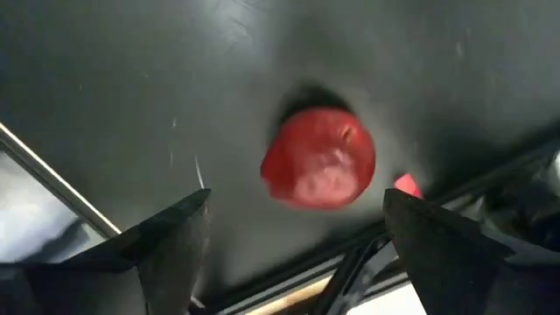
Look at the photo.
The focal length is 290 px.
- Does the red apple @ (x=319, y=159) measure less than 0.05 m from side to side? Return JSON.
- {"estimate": false}
